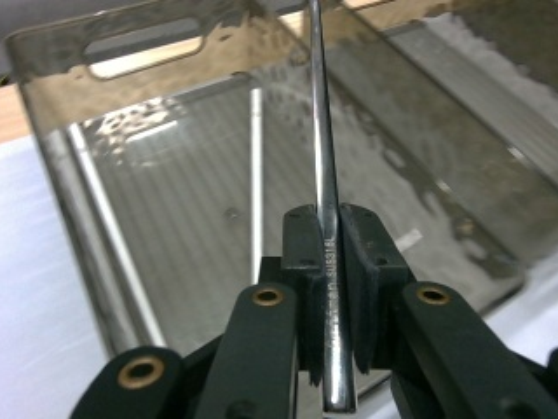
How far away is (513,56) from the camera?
31.6 cm

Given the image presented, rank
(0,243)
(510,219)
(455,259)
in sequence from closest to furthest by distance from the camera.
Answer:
(455,259)
(510,219)
(0,243)

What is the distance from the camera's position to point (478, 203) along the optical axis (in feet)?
0.713

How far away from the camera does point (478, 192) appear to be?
0.214 m

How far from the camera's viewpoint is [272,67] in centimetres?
27.6

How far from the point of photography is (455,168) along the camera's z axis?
22.4cm

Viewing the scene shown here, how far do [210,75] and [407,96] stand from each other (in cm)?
16.3

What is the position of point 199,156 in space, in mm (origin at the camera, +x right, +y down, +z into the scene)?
(-56, -38, 273)

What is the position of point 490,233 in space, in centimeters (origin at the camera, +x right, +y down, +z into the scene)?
(9.1, 1.0, 15.8)

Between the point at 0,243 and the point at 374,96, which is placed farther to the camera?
the point at 374,96

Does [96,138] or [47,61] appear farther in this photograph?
[96,138]

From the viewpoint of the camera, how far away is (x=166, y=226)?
0.239 m

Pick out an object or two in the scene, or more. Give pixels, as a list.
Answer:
- smoky transparent plastic bin [58,175]

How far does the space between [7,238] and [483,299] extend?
26.7 cm

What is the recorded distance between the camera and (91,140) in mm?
276

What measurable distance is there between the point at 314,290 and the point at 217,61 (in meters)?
0.273

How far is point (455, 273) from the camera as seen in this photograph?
0.603ft

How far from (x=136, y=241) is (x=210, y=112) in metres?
0.120
